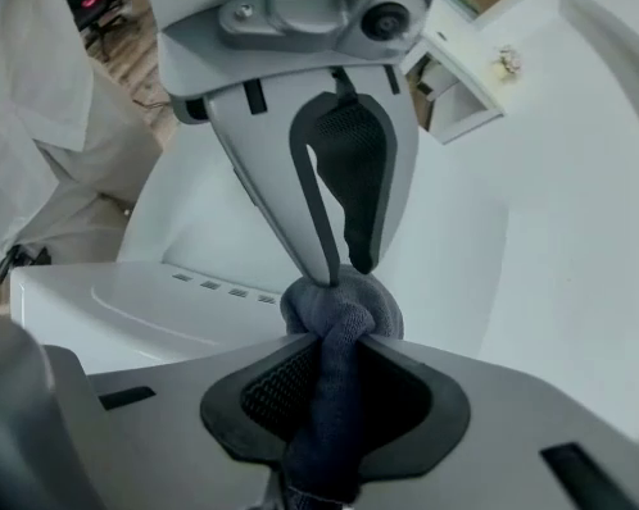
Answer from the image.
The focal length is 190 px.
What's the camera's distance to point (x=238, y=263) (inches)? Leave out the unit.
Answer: 13.2
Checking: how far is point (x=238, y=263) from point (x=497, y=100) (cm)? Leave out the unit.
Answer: 129.3
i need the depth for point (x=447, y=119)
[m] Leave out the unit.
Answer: 1.020
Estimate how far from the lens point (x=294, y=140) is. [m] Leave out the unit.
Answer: 0.069
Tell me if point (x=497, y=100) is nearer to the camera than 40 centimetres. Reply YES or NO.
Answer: NO
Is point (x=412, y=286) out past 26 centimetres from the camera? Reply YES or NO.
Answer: YES
